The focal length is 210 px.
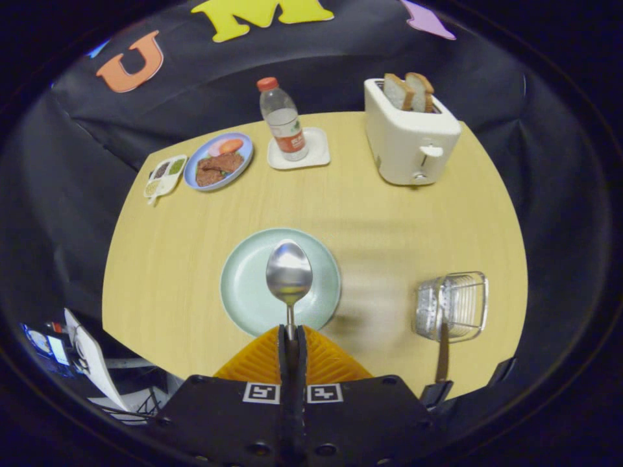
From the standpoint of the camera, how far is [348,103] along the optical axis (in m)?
0.55

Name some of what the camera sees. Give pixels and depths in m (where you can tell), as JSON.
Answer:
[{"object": "wire cutlery holder", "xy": [453, 306]}, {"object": "water bottle", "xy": [281, 120]}, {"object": "wooden table", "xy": [168, 272], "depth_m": 0.374}, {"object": "spoon", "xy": [289, 272]}, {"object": "pale green plate", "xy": [245, 292], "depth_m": 0.335}, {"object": "white coaster", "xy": [317, 152], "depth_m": 0.446}]

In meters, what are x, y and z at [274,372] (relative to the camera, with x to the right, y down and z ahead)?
(-0.016, 0.075, 0.076)

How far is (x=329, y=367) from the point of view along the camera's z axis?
82 mm

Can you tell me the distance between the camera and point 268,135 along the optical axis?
1.665 ft

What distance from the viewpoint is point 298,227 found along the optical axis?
1.240 ft

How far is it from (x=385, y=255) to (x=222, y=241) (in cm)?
30.6

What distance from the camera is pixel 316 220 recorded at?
1.244ft

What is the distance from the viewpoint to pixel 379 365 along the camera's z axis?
10.08 inches

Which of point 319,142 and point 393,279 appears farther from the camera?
point 319,142

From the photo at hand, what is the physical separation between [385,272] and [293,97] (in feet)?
2.09

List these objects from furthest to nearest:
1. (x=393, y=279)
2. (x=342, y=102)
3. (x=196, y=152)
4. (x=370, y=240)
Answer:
(x=342, y=102) > (x=196, y=152) > (x=370, y=240) > (x=393, y=279)

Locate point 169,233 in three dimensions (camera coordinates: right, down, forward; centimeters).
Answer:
(-33.7, -0.3, 41.7)

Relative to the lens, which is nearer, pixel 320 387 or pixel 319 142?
pixel 320 387

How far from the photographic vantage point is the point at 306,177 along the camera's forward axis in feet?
1.39

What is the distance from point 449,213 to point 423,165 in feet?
0.41

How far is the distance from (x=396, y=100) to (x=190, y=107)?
0.68 metres

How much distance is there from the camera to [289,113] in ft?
1.02
